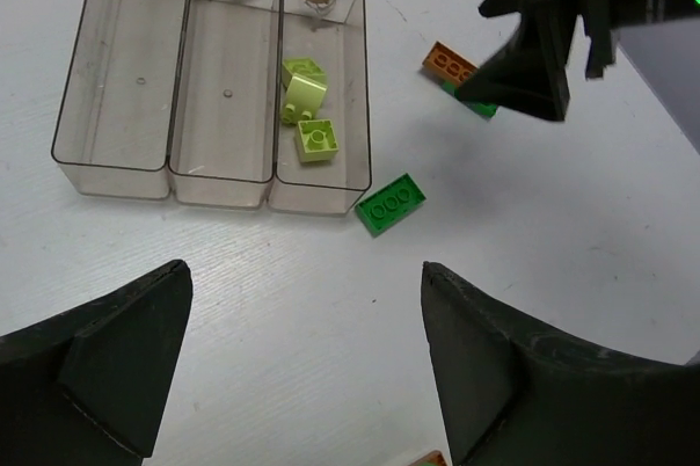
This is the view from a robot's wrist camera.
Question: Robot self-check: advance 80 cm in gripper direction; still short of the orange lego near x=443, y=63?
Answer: nope

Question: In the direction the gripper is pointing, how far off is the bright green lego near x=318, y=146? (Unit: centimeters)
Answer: Roughly 23.1 cm.

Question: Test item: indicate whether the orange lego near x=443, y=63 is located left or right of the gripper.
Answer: For the orange lego near x=443, y=63, it's right.

